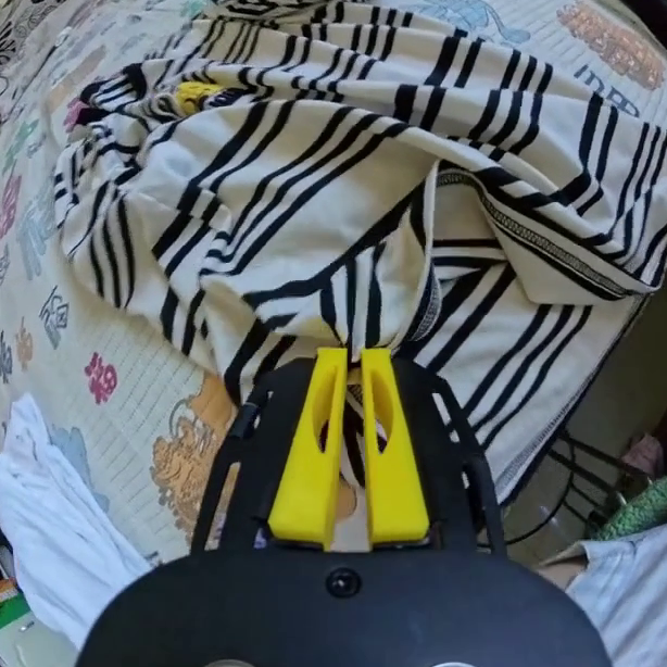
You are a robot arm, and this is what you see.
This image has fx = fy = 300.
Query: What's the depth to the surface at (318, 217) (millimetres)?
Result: 179 millimetres or so.
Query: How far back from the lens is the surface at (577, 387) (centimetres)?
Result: About 16.7 centimetres from the camera.
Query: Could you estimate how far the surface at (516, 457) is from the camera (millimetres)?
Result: Roughly 172 millimetres from the viewpoint.
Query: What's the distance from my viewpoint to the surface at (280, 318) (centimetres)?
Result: It's about 16.9 centimetres away.
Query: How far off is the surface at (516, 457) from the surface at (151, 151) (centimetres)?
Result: They're about 33.2 centimetres apart.
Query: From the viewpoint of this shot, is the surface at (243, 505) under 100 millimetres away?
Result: yes
